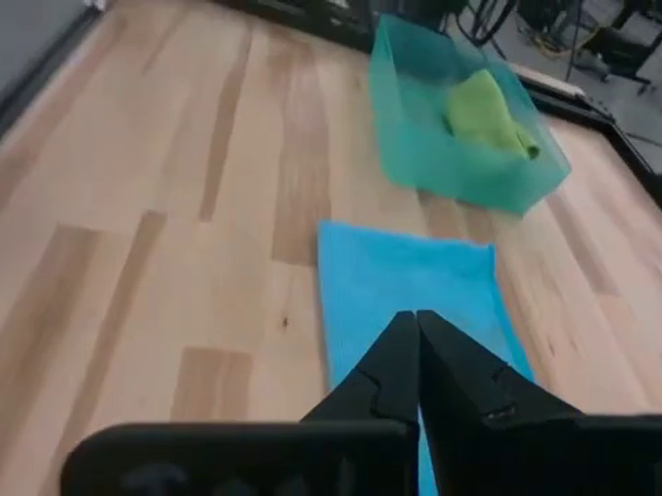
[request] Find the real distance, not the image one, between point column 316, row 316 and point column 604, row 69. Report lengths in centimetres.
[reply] 375.1 centimetres
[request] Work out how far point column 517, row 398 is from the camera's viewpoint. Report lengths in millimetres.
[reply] 61 millimetres
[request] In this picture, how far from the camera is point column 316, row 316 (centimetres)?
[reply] 29.5 centimetres
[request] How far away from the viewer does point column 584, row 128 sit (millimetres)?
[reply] 723 millimetres
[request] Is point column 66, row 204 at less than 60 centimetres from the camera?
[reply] yep
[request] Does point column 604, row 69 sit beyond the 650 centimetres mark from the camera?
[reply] nope
